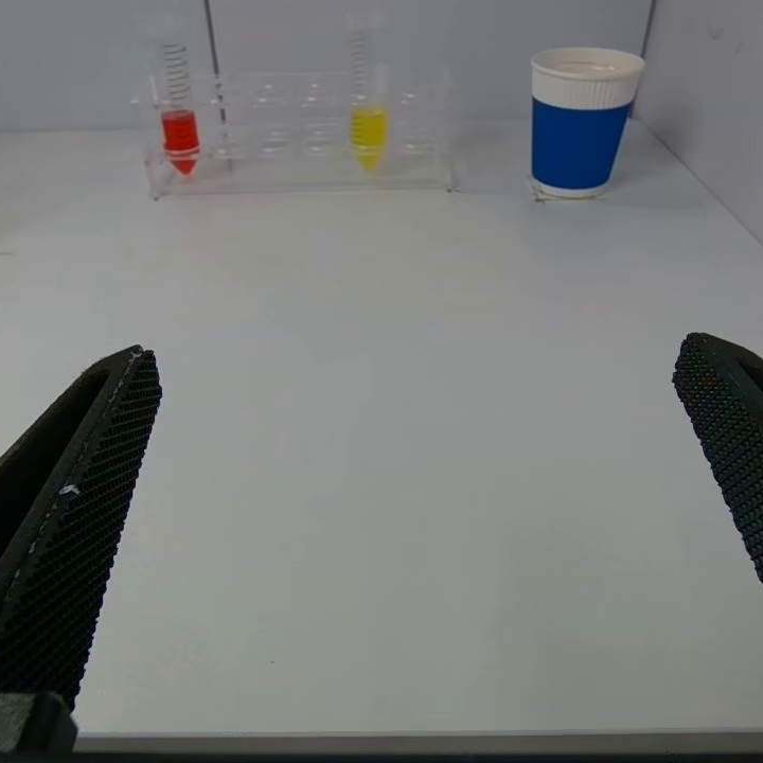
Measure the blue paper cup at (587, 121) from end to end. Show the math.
Physical size ≈ 11.2 cm
Opposite edges: (586, 197), (588, 48)
Size in pixels = √((588 − 586)² + (197 − 48)²) = 149 px
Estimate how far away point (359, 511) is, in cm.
28.5
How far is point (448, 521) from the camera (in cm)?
28.0
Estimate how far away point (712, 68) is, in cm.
51.8
